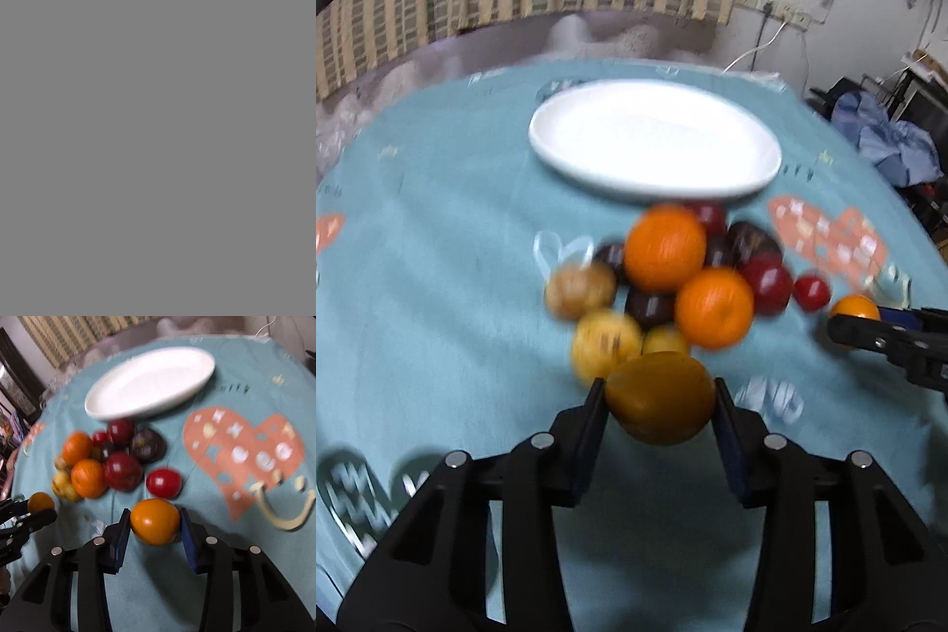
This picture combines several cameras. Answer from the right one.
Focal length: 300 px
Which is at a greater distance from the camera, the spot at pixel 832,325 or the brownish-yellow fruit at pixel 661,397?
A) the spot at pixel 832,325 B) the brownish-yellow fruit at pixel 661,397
A

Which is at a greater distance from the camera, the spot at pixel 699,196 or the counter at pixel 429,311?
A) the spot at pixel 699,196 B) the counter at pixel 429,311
A

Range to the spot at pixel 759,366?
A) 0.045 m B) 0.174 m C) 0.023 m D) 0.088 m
B

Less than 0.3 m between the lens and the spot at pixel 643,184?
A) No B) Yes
B

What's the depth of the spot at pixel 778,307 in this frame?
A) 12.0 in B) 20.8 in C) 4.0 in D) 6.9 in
D

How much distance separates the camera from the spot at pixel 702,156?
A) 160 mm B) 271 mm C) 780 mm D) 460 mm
B

